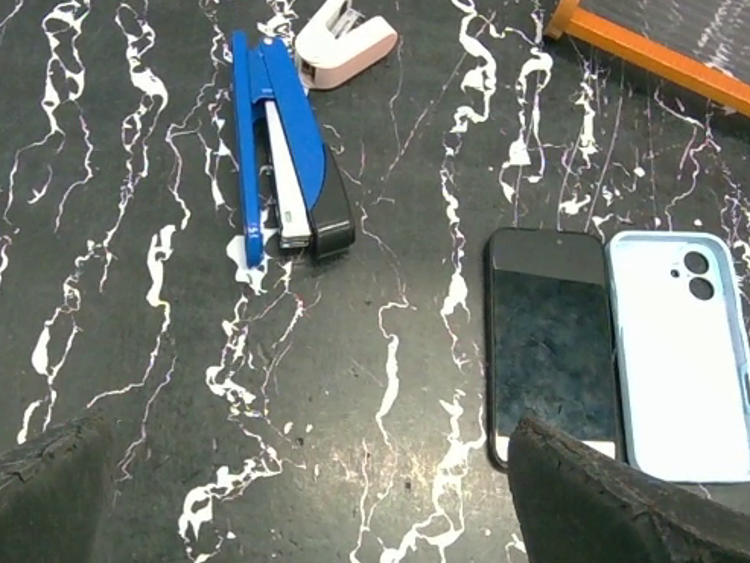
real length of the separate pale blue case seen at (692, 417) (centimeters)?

15.2 cm

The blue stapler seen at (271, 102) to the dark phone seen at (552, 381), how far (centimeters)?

23.4 cm

